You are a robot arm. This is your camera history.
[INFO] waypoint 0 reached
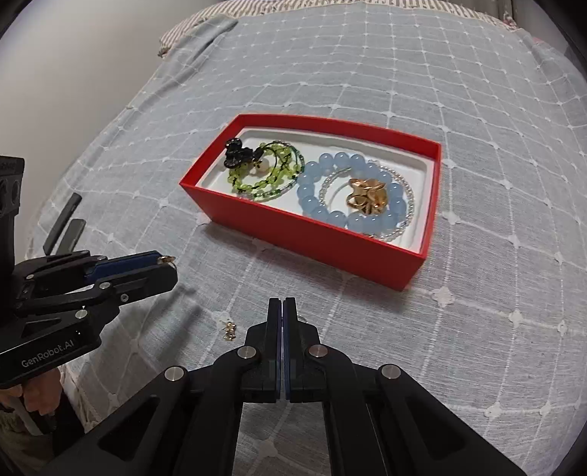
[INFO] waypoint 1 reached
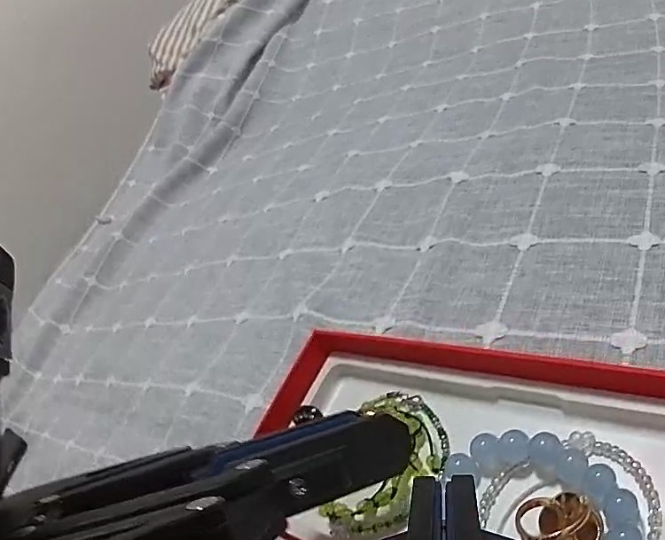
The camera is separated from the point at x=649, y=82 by 38.5 cm.
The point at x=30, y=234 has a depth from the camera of 157.6 cm.
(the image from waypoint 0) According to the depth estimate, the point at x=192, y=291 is 17.5 cm from the camera.
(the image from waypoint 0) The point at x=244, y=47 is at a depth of 56.8 cm.
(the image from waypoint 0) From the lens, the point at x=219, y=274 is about 17.9 cm away.
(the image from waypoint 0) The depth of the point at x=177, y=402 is 4.7 cm.
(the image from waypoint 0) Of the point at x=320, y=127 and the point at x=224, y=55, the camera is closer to the point at x=320, y=127.
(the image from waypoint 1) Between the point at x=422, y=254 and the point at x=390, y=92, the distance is 34.6 cm.
